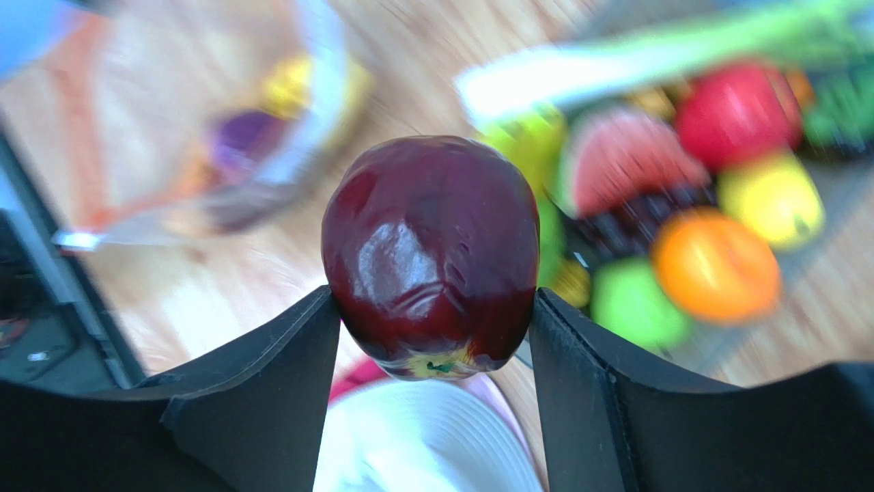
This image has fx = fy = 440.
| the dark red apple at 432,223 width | 2.5in |
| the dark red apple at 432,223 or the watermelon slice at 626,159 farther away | the watermelon slice |
